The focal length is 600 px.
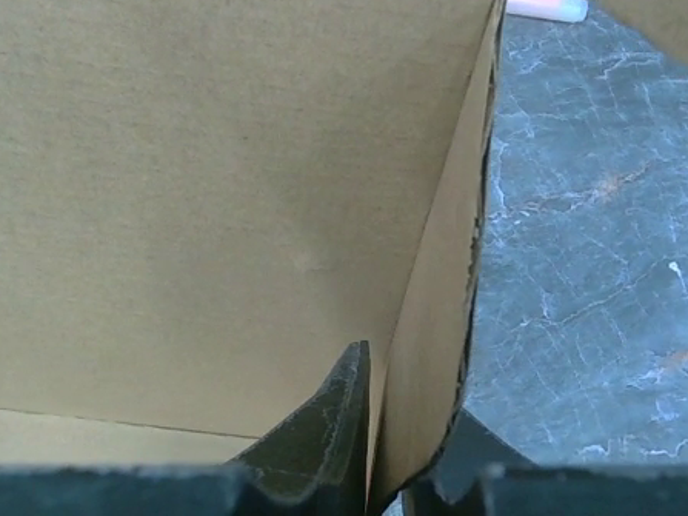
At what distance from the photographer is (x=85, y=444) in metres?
0.283

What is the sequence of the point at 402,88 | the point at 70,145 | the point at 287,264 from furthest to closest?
1. the point at 287,264
2. the point at 70,145
3. the point at 402,88

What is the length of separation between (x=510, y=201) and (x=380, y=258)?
7.20 inches

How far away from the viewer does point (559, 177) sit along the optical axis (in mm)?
325

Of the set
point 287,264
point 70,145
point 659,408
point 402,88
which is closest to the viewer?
point 402,88

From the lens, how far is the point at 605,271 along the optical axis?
308 millimetres

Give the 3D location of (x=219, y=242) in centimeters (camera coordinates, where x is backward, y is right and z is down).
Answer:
(-16.4, -3.3, -0.4)

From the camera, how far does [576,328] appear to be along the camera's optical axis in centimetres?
29.8

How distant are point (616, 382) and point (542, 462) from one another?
0.243m

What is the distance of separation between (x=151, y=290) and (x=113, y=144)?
60 mm

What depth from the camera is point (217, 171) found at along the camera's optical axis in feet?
0.471

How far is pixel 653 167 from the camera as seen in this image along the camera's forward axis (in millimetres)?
329

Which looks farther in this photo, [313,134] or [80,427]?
[80,427]

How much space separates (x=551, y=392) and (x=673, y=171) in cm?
14.8

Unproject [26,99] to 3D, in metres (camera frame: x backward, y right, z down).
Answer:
(-0.133, -0.067, -0.034)

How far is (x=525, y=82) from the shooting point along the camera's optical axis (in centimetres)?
34.5

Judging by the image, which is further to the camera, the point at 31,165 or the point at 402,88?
the point at 31,165

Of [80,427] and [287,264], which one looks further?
[80,427]

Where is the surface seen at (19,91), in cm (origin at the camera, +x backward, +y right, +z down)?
(-13.1, -6.8, -3.5)

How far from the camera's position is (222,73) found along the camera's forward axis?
0.123 m

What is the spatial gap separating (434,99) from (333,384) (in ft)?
0.193

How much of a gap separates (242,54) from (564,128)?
0.862ft

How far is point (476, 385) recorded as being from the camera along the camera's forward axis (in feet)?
0.944
